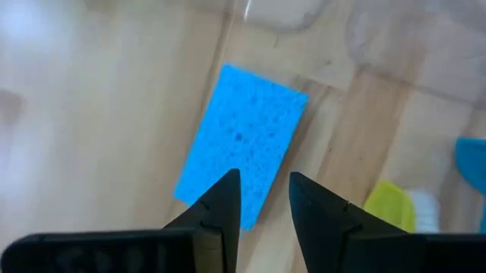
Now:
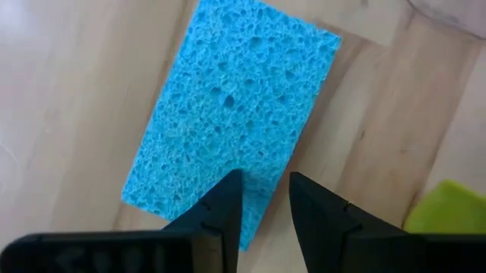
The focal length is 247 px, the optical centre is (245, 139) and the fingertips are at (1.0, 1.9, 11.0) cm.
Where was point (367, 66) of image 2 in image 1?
[332, 104]
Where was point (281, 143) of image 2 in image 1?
[271, 162]
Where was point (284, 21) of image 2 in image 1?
[272, 87]
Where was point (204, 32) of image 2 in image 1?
[223, 95]
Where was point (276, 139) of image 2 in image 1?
[268, 159]
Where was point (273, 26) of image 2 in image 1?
[265, 90]
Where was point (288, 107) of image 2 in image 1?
[275, 140]
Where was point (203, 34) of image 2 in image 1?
[222, 96]
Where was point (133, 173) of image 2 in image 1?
[180, 180]
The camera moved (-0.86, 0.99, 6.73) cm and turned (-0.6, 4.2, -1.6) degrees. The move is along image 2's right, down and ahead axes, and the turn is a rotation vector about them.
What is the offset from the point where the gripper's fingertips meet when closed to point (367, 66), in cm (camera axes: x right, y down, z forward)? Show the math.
Same point in image 1: (332, 104)
Lens distortion: small
Without the rotation = (332, 104) rotated by (0.6, -4.2, 1.6) degrees = (313, 104)
Parallax in x = 313 − 367 = -54 px
Pixels from centre = 313 − 245 = 68 px
Depth = (focal length × move right − pixels from centre × move ahead) ÷ parallax = (247 × (-0.86) − 68 × 6.73) ÷ (-54) = (-212.42 − 457.64) ÷ (-54) = -670.06 ÷ (-54) = 12.4 cm
Right of the camera = (x − centre x) × depth ÷ focal length = (367 − 245) × 12.4 ÷ 247 = 6.1 cm
Down from the camera = (y − centre y) × depth ÷ focal length = (66 − 139) × 12.4 ÷ 247 = -3.7 cm
From the fingertips = (right, down, depth) − fingertips = (6.1, -3.7, 12.4) − (1.0, 1.9, 11.0) = (5.1, -5.6, 1.4) cm
Would the fingertips close on that exact spot? no
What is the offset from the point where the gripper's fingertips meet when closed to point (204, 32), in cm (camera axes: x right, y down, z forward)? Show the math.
Same point in image 1: (223, 95)
Lens distortion: small
Without the rotation = (223, 95) rotated by (0.6, -4.2, 1.6) degrees = (206, 91)
Parallax in y = 91 − 32 = 59 px
Pixels from centre = 91 − 139 = -48 px
Depth = (focal length × move down − pixels from centre × move ahead) ÷ parallax = (247 × 0.99 − (-48) × 6.73) ÷ 59 = (244.53 − (-323.04)) ÷ 59 = 567.57 ÷ 59 = 9.6 cm
Right of the camera = (x − centre x) × depth ÷ focal length = (204 − 245) × 9.6 ÷ 247 = -1.6 cm
Down from the camera = (y − centre y) × depth ÷ focal length = (32 − 139) × 9.6 ÷ 247 = -4.2 cm
From the fingertips = (right, down, depth) − fingertips = (-1.6, -4.2, 9.6) − (1.0, 1.9, 11.0) = (-2.6, -6.1, -1.4) cm
Would the fingertips close on that exact spot? no
